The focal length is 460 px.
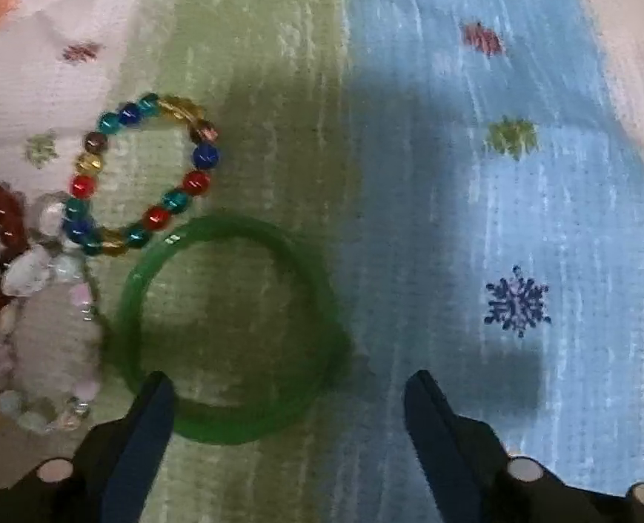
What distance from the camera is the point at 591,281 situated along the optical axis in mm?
136

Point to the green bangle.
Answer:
(219, 432)

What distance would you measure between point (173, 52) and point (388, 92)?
97mm

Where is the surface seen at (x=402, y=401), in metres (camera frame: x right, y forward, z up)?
(0.025, 0.132, -0.042)

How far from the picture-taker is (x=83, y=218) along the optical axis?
15.8cm

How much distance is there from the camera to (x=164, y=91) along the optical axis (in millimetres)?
173

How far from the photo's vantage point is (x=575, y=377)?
0.128 meters

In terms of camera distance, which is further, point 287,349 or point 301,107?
point 301,107

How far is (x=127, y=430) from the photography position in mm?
85

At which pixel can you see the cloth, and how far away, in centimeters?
(442, 13), 17.4 centimeters

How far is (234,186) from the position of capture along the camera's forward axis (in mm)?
157

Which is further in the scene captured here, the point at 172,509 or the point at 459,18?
the point at 459,18

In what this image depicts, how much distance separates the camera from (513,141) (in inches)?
5.88

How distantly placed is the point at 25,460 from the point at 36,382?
0.031 metres

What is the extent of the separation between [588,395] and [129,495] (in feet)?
0.442

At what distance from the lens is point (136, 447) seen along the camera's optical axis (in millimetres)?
85

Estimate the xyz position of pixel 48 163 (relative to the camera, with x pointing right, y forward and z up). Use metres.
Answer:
(-0.117, 0.168, 0.043)

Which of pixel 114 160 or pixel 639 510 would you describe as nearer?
pixel 639 510

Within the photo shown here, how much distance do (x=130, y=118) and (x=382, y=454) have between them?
0.493 feet
